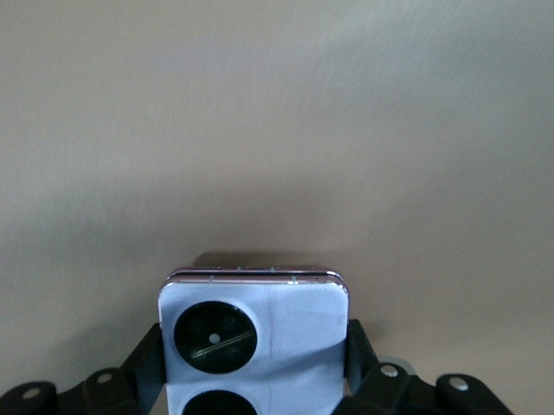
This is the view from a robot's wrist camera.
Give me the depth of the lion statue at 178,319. I don't see the lion statue anywhere in the frame.
Find a phone and give the pixel. 255,334
